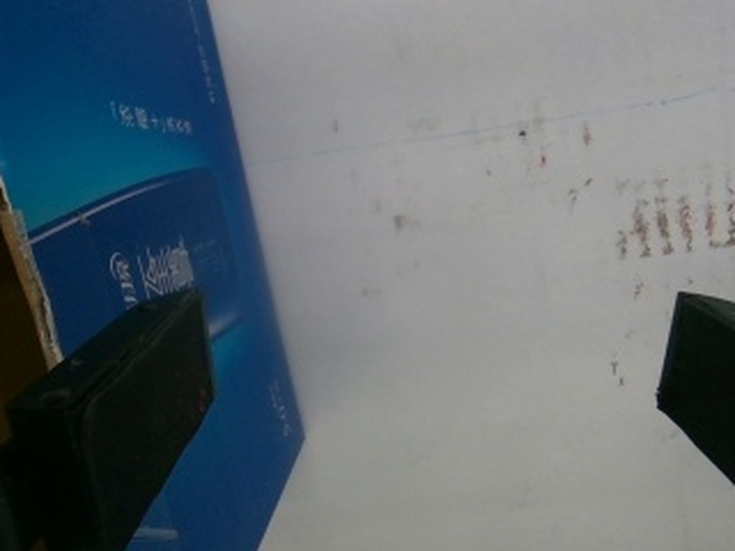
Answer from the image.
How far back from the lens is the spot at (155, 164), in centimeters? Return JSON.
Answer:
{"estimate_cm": 17}
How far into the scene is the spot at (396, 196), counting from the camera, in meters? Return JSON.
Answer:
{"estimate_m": 0.26}
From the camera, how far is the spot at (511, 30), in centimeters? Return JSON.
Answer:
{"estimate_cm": 24}
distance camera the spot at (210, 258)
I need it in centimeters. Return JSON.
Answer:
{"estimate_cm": 20}
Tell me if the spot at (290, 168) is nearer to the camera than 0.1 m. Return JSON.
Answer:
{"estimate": false}
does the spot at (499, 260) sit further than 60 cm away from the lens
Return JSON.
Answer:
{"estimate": false}
